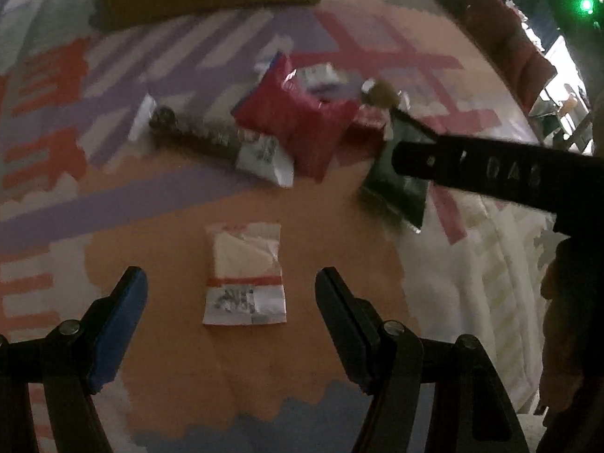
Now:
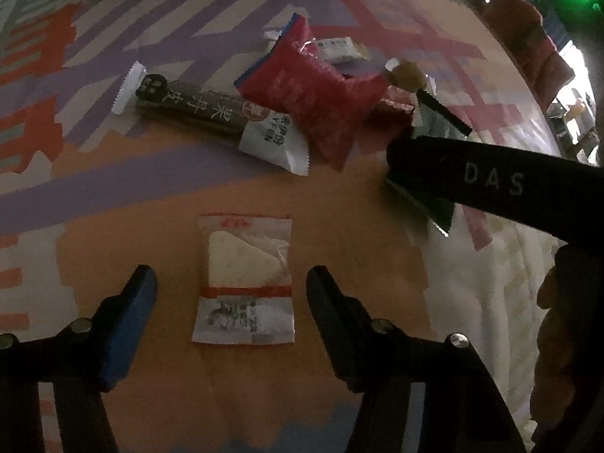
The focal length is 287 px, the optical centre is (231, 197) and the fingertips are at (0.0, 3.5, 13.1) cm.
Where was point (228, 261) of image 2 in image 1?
[230, 258]
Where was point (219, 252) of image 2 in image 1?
[223, 251]
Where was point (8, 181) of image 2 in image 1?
[36, 198]
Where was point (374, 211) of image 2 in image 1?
[351, 214]
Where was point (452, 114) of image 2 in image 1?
[424, 125]
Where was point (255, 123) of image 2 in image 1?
[248, 146]
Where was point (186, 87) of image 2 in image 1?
[190, 117]
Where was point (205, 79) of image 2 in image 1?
[205, 109]
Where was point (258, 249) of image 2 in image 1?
[254, 247]
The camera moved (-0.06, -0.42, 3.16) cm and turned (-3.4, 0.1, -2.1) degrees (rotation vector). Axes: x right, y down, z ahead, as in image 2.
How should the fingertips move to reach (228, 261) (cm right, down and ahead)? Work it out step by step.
Match in image 1: (230, 258)
Lens distortion: small
With the camera's turn undone = (230, 258) rotated by (3.4, -0.1, 2.1) degrees = (228, 240)
Shift in y = 240 − 261 = -21 px
Pixels from centre = 240 − 197 = 43 px
Depth = (focal length × move down − pixels from centre × move ahead) / shift = (287 × (-0.42) − 43 × 3.16) / (-21) = (-120.54 − 135.88) / (-21) = -256.42 / (-21) = 12.2 cm
Right of the camera = (x − centre x) × depth / focal length = (228 − 231) × 12.2 / 287 = -0.1 cm
Down from the camera = (y − centre y) × depth / focal length = (261 − 197) × 12.2 / 287 = 2.7 cm
From the fingertips = (right, down, depth) − fingertips = (-0.1, 2.7, 12.2) − (0.0, 3.5, 13.1) = (-0.1, -0.8, -0.9) cm
Is that point where the fingertips would close? yes
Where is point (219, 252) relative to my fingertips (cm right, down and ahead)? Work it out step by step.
Match in image 1: (223, 251)
Lens distortion: small
With the camera's turn undone = (223, 251) rotated by (3.4, -0.1, 2.1) degrees = (221, 233)
Shift in y = 233 − 252 = -19 px
Pixels from centre = 233 − 197 = 36 px
Depth = (focal length × move down − pixels from centre × move ahead) / shift = (287 × (-0.42) − 36 × 3.16) / (-19) = (-120.54 − 113.76) / (-19) = -234.3 / (-19) = 12.3 cm
Right of the camera = (x − centre x) × depth / focal length = (219 − 231) × 12.3 / 287 = -0.5 cm
Down from the camera = (y − centre y) × depth / focal length = (252 − 197) × 12.3 / 287 = 2.4 cm
From the fingertips = (right, down, depth) − fingertips = (-0.5, 2.4, 12.3) − (0.0, 3.5, 13.1) = (-0.5, -1.1, -0.8) cm
Is that point where the fingertips would close? maybe
